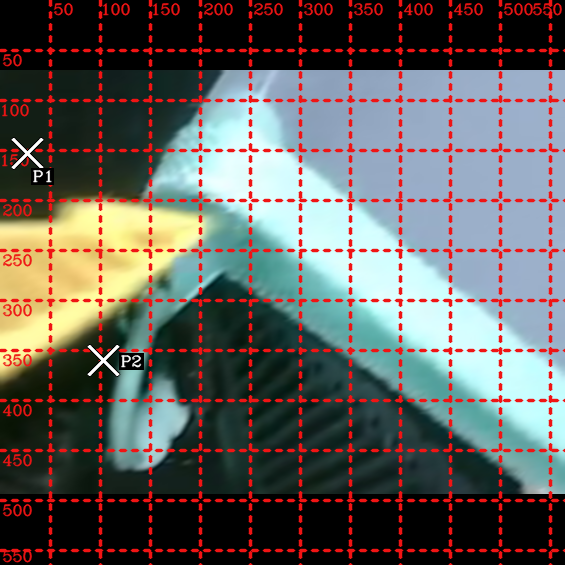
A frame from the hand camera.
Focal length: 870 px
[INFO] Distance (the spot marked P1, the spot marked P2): 92 mm
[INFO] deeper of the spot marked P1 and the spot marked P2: The spot marked P1
